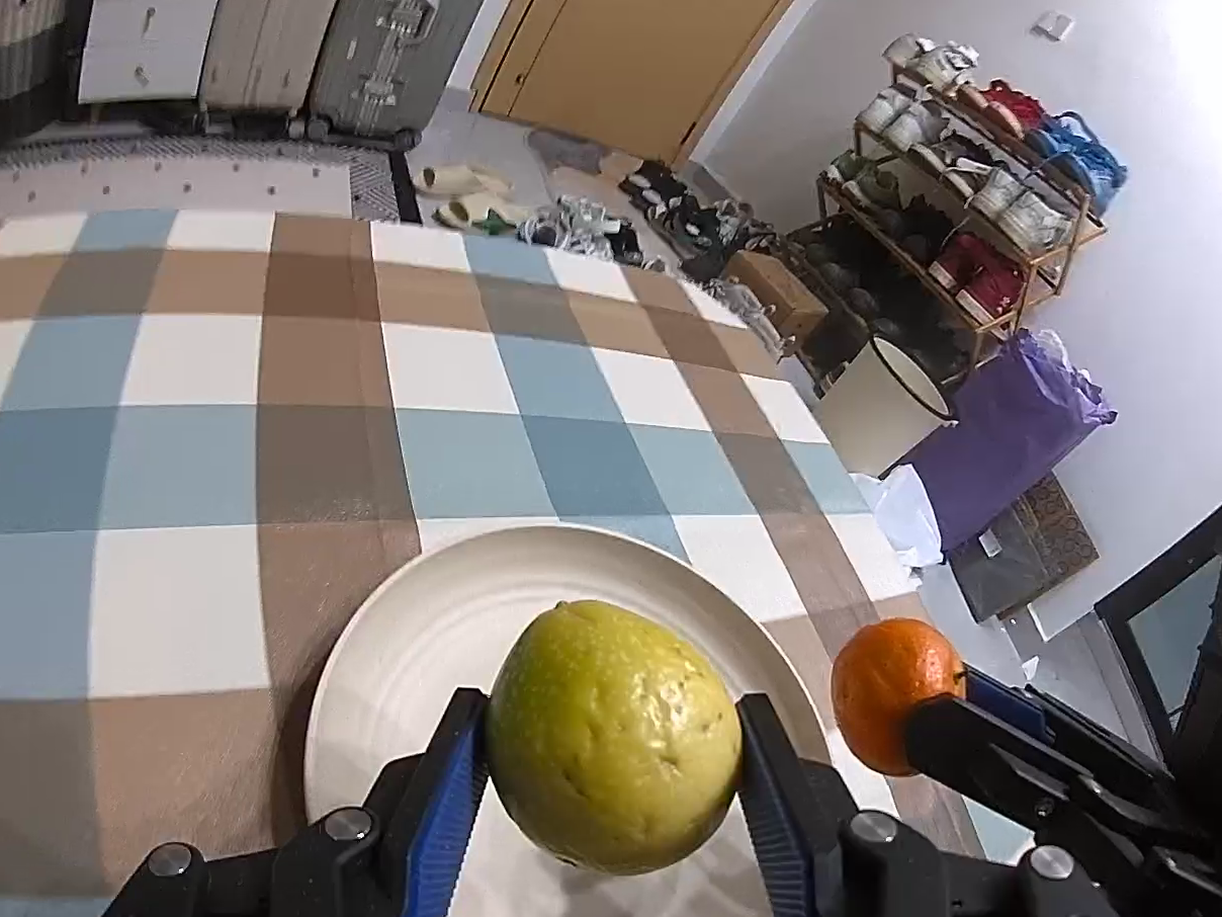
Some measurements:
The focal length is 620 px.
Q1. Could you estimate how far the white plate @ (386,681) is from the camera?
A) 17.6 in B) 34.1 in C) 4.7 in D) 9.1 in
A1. D)

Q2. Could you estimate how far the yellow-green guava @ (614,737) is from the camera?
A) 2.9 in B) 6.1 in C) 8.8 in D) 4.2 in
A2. D)

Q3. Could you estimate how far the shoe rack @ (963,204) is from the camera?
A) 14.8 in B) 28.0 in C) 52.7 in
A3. C)

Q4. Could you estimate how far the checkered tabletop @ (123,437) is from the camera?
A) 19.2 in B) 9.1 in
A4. B)

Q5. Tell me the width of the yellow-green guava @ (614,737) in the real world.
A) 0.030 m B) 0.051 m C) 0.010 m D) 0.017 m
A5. B)

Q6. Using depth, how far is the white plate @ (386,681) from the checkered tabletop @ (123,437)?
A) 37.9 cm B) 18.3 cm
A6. B)

